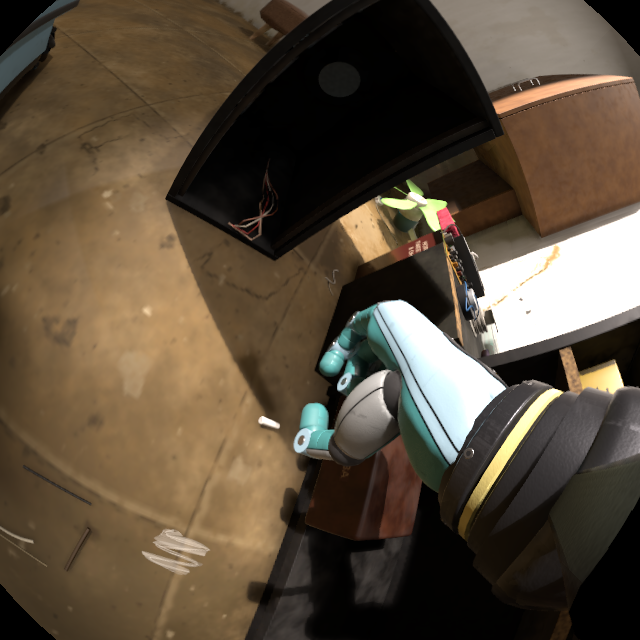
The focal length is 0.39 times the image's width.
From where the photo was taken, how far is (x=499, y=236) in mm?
718

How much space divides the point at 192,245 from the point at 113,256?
3.73 inches

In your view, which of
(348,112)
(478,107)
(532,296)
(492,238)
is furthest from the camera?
(492,238)

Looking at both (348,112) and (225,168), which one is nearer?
(225,168)

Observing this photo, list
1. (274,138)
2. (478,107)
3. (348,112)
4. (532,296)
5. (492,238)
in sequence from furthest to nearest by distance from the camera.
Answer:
(492,238)
(532,296)
(274,138)
(348,112)
(478,107)

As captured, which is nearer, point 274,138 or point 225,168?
point 225,168

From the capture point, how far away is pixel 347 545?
9.48 inches

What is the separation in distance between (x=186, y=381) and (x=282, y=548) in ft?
0.758

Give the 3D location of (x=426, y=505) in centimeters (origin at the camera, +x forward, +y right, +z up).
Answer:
(35.9, 20.6, -35.9)

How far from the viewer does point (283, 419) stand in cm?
28.3

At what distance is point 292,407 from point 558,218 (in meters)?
0.929

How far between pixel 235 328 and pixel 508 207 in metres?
1.013

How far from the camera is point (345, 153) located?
0.305 metres

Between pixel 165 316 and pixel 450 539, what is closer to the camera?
pixel 165 316

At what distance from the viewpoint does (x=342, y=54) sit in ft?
0.784

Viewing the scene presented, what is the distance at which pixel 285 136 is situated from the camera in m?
0.418

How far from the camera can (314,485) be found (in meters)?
0.251

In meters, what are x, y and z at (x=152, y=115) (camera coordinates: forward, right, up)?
(0.226, -0.255, 0.311)

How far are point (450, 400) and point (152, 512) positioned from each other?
0.252 meters

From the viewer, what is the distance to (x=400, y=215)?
768 millimetres

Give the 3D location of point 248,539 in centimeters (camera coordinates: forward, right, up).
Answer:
(19.2, -7.9, -24.2)

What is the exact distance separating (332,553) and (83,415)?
31.8cm

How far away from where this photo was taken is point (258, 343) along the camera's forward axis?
28.9cm
